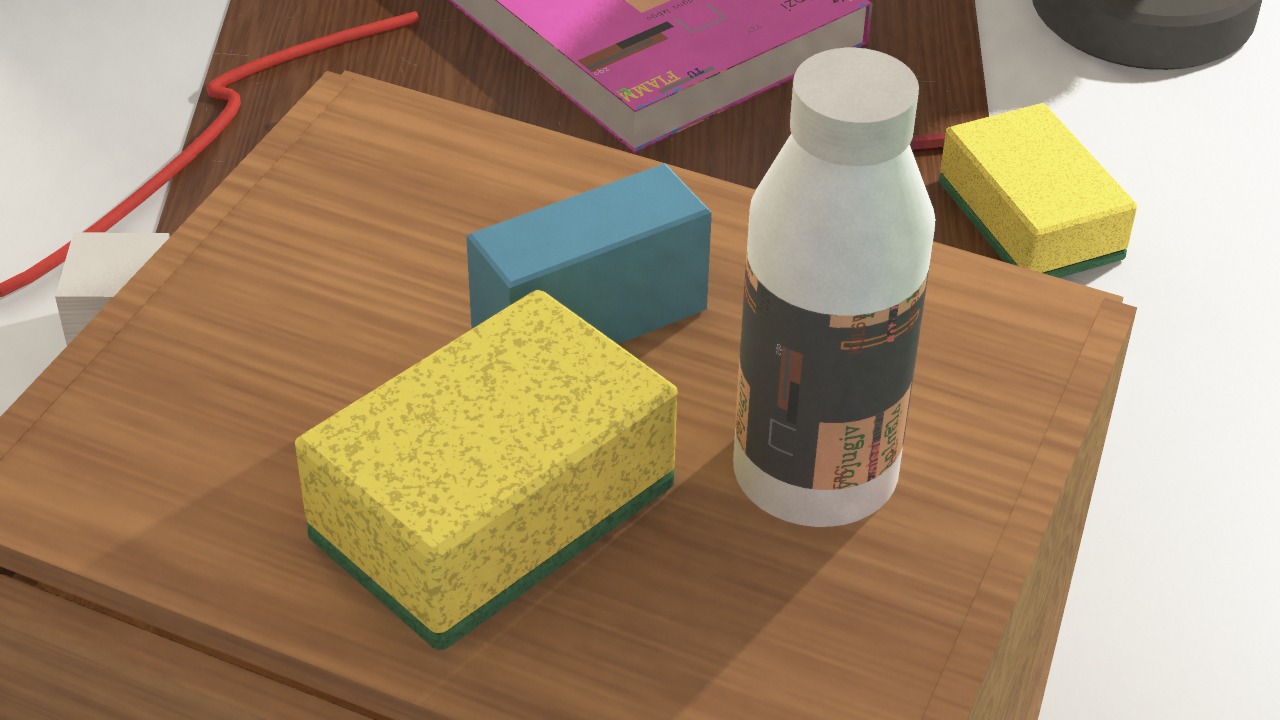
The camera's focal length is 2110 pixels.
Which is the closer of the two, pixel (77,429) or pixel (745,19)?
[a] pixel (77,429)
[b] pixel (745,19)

a

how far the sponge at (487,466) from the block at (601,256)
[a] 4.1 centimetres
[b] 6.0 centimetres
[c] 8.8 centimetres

c

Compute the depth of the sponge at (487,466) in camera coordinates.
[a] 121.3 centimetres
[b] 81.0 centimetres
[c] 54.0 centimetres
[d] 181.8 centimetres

c

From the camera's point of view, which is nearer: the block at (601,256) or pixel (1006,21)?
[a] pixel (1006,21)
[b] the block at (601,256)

b

